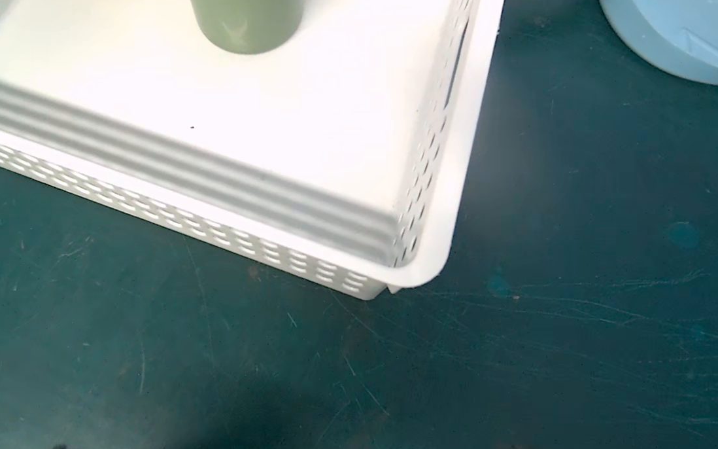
Q1. From where the camera sits, does pixel x=656, y=261 lie nearer than pixel x=83, y=347?
A1. no

Q2. Is the camera more than 80 cm away from pixel x=579, y=161?
A2. no

Q3. Quick one: depth of pixel x=206, y=85 in centimetres?
A3. 29.5

Q4. what depth is pixel x=457, y=393 at
[centimetres]
A4. 25.5

Q5. Pixel x=83, y=347 and pixel x=184, y=167: distance in centimetres?
A5. 11.8

Q6. Say the depth of pixel x=184, y=167. [centimetres]
A6. 27.1

Q7. depth of pixel x=293, y=133
[centimetres]
A7. 29.3

